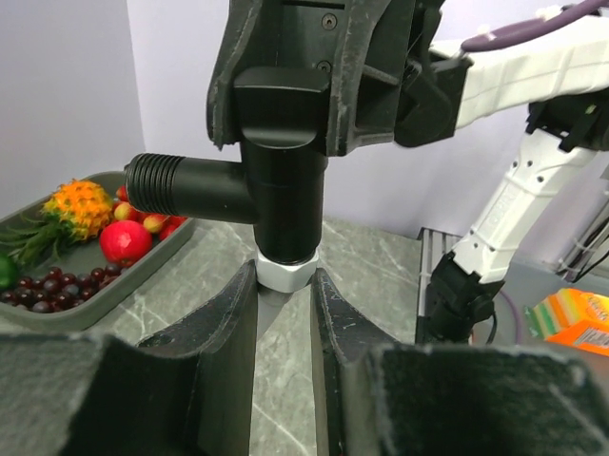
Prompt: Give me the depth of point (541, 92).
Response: 32.0 centimetres

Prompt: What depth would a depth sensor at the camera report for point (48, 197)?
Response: 65.6 centimetres

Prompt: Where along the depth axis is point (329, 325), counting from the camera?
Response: 8.9 centimetres

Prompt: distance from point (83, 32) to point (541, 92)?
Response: 76.0 centimetres

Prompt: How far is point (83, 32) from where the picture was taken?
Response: 68.6 centimetres

